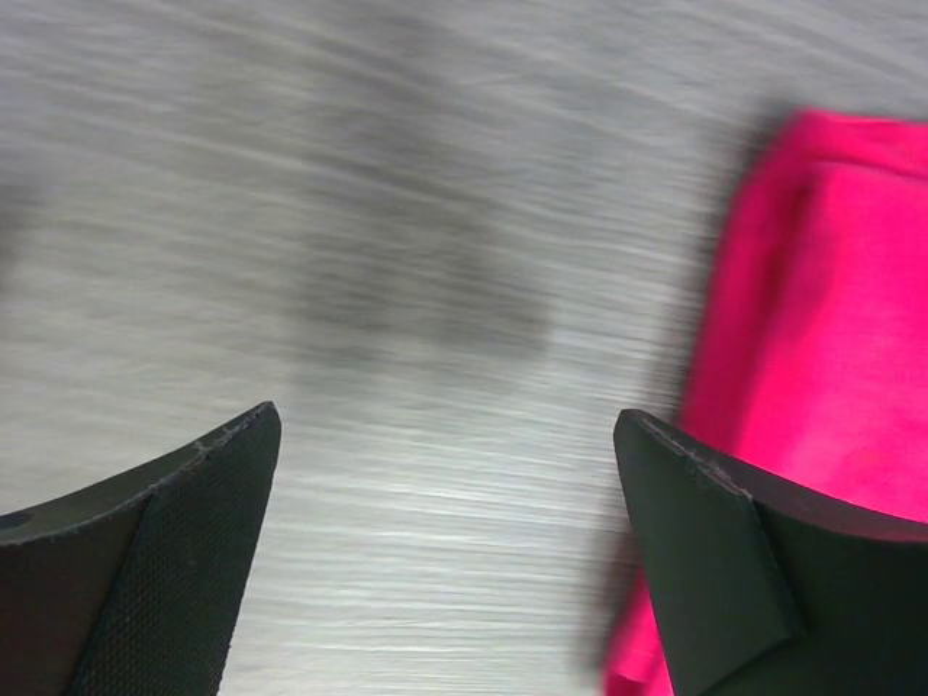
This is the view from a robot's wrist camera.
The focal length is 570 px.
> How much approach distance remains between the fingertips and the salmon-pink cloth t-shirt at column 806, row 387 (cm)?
~1.4 centimeters
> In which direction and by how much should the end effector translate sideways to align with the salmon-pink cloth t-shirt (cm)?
10.3 centimeters to the right
